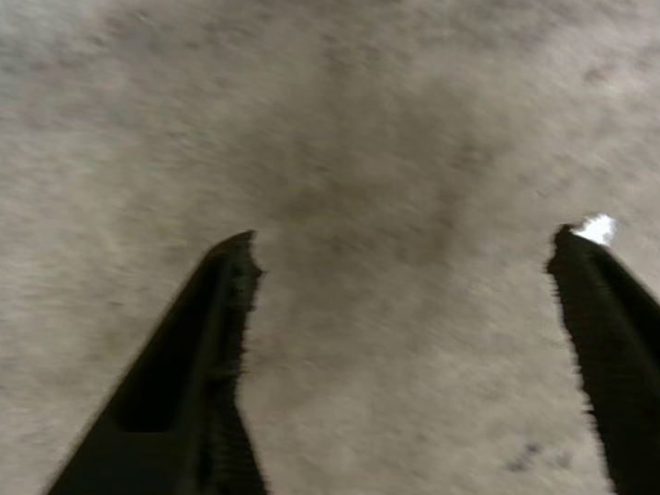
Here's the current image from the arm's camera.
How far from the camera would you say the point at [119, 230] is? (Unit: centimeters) 19.9
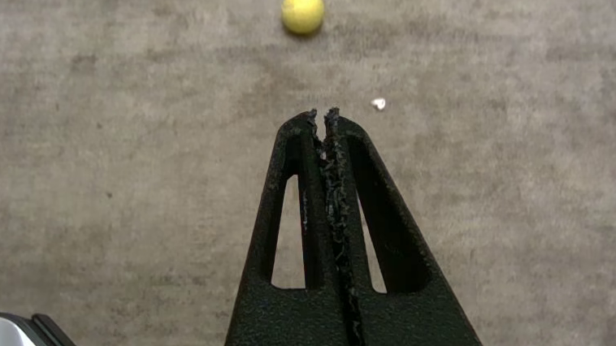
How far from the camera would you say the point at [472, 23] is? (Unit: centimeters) 80.2
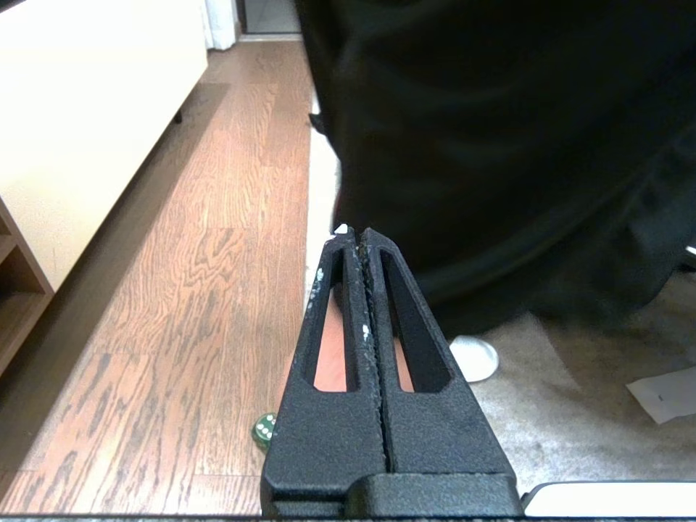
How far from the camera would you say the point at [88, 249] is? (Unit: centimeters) 111.1
